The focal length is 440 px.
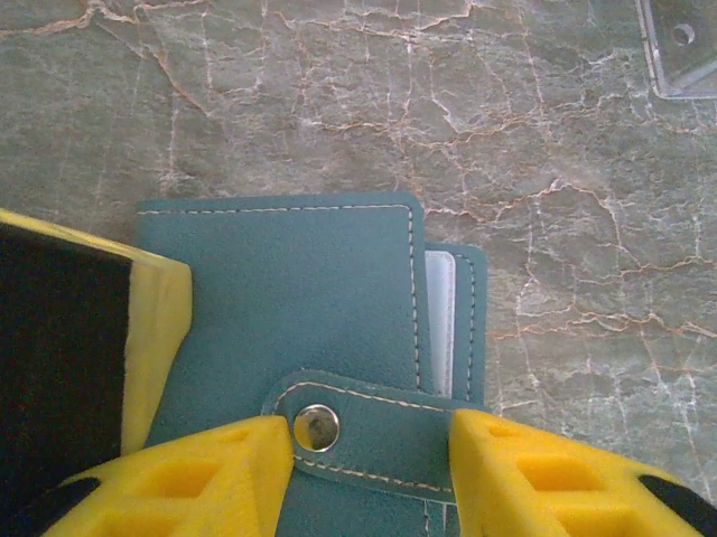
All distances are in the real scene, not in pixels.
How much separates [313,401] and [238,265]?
35mm

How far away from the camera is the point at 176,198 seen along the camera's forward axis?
112 millimetres

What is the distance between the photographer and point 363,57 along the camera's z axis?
4.86 inches

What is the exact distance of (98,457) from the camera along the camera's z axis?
2.63 inches

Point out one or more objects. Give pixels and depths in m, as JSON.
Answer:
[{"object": "wallet", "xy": [291, 301], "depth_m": 0.098}]

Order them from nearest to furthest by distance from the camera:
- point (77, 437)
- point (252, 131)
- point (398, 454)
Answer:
point (77, 437), point (398, 454), point (252, 131)

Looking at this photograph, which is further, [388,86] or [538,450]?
[388,86]

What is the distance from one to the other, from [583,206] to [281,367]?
92 millimetres

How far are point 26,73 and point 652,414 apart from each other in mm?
187

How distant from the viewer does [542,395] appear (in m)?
0.112

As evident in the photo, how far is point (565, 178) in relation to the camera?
0.122 metres

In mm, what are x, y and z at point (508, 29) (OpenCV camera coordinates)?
(43, -70, 129)

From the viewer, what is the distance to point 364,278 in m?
0.099

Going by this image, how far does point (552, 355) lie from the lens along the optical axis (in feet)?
0.373

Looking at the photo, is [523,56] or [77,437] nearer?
[77,437]

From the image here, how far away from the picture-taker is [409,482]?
0.296ft

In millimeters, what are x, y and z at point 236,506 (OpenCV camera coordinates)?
(-19, 36, 64)
